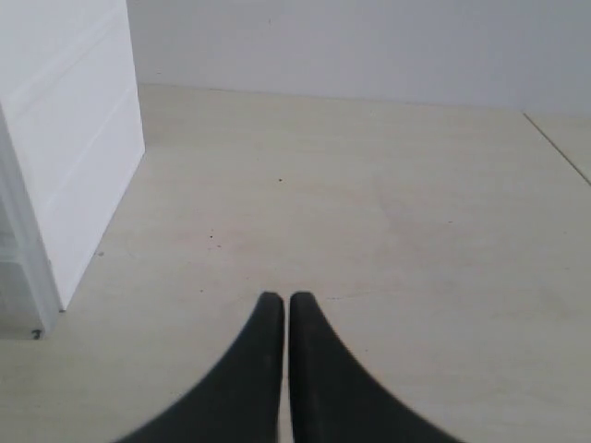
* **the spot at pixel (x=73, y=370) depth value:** 0.283m
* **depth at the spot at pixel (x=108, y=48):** 0.385m
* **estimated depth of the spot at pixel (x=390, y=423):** 0.064m
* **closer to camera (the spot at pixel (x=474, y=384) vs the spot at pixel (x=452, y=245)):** the spot at pixel (x=474, y=384)
